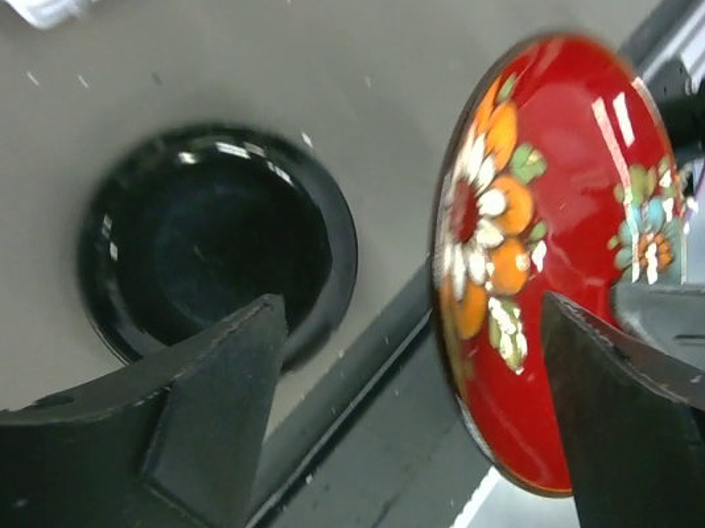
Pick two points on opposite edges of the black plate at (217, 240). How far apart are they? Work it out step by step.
Actual size ≈ 14.7 cm
Opposite edges: (78, 237), (356, 253)
Size in pixels = sqrt((356 - 78)^2 + (253 - 237)^2) = 278 px
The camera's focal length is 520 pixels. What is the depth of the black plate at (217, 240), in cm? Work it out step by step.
Distance = focal length * actual size / size in pixels = 520 * 14.7 / 278 = 27.5 cm
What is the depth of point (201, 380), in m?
0.092
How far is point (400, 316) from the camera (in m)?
0.366
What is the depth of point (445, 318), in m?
0.130
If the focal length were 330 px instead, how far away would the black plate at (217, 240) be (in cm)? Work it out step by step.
Distance = focal length * actual size / size in pixels = 330 * 14.7 / 278 = 17.4 cm
